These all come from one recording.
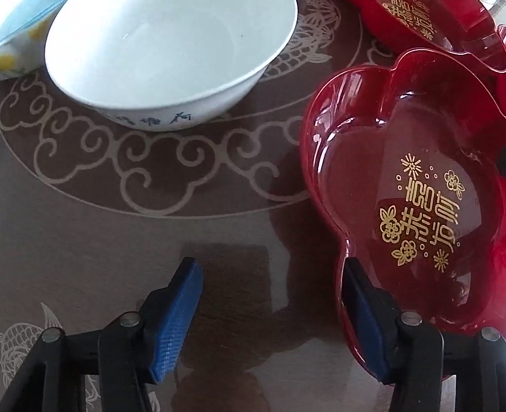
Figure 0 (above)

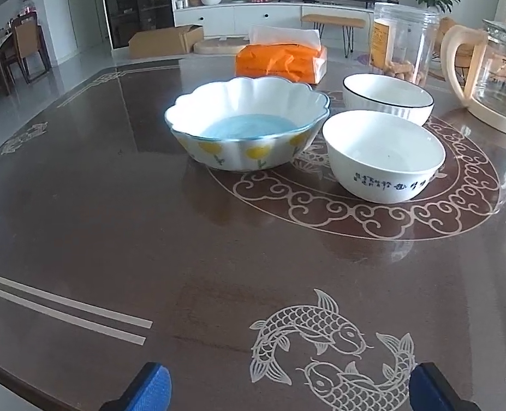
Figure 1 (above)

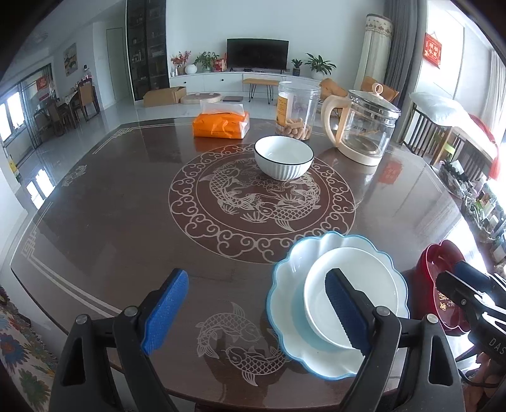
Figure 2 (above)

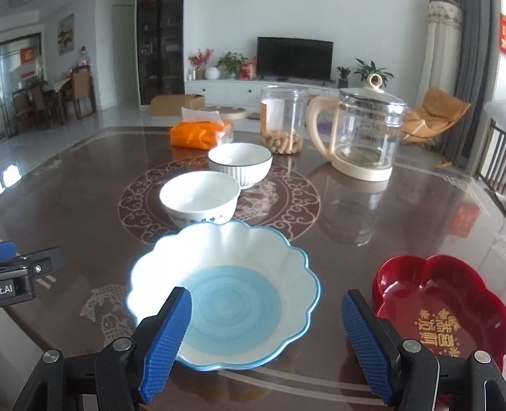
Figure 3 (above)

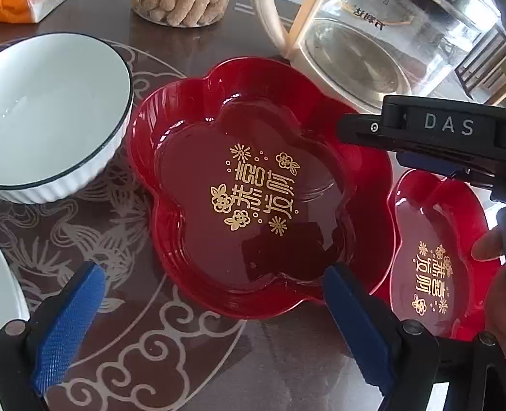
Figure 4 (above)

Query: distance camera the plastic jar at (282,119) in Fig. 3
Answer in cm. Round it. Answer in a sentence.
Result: The distance from the camera to the plastic jar at (282,119) in Fig. 3 is 59 cm.
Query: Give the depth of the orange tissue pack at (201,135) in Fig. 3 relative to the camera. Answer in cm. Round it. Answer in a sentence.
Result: Along the camera's viewing axis, the orange tissue pack at (201,135) in Fig. 3 is 63 cm out.
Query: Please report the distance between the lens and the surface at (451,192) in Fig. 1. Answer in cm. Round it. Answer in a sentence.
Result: In camera coordinates, the surface at (451,192) in Fig. 1 has a depth of 31 cm.
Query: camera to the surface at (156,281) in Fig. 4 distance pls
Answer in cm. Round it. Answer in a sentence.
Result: The depth of the surface at (156,281) in Fig. 4 is 16 cm.
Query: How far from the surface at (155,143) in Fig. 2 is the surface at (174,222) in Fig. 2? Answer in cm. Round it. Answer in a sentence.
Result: From the surface at (174,222) in Fig. 2 to the surface at (155,143) in Fig. 2 it is 32 cm.
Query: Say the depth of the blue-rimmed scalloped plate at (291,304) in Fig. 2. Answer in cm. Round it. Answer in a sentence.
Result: Measured from the camera, the blue-rimmed scalloped plate at (291,304) in Fig. 2 is 19 cm away.
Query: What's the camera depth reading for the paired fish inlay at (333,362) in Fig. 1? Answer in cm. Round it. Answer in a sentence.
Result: Along the camera's viewing axis, the paired fish inlay at (333,362) in Fig. 1 is 19 cm out.
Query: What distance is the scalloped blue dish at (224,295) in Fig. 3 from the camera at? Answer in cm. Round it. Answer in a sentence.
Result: From the lens, the scalloped blue dish at (224,295) in Fig. 3 is about 27 cm away.
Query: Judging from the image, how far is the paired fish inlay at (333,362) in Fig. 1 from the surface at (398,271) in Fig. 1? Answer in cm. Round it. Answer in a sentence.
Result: The real-world distance between the paired fish inlay at (333,362) in Fig. 1 and the surface at (398,271) in Fig. 1 is approximately 9 cm.
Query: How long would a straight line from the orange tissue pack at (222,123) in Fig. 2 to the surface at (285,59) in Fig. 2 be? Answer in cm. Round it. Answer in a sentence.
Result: A straight line from the orange tissue pack at (222,123) in Fig. 2 to the surface at (285,59) in Fig. 2 would be 257 cm long.
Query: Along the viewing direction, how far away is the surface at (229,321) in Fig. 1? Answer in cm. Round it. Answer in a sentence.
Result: Seen from the camera, the surface at (229,321) in Fig. 1 lies at a depth of 22 cm.
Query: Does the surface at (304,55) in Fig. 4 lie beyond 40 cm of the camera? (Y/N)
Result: N
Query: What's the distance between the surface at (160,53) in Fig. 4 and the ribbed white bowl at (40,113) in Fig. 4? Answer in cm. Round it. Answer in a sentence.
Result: A straight line from the surface at (160,53) in Fig. 4 to the ribbed white bowl at (40,113) in Fig. 4 would be 13 cm long.
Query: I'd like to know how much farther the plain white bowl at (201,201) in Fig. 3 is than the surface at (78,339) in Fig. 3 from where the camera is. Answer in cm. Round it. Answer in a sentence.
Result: Behind the surface at (78,339) in Fig. 3, at a greater camera distance, sits the plain white bowl at (201,201) in Fig. 3, by 18 cm.
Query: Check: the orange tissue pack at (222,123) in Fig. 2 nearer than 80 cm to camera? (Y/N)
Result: Y
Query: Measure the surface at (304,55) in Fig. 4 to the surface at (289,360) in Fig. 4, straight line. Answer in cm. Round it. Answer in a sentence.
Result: The distance from the surface at (304,55) in Fig. 4 to the surface at (289,360) in Fig. 4 is 25 cm.
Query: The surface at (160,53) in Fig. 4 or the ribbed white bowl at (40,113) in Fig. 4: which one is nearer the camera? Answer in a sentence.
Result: Between the surface at (160,53) in Fig. 4 and the ribbed white bowl at (40,113) in Fig. 4, the one closer to the camera is the ribbed white bowl at (40,113) in Fig. 4.
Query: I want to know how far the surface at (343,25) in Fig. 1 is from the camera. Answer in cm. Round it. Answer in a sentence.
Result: The surface at (343,25) in Fig. 1 is at a depth of 236 cm.
